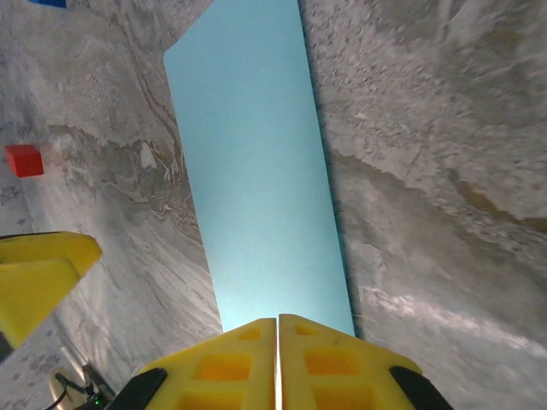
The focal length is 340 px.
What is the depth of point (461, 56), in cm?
8.5
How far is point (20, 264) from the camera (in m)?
0.16
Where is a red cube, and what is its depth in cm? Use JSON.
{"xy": [23, 157], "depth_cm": 43.4}
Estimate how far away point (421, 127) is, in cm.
9.6
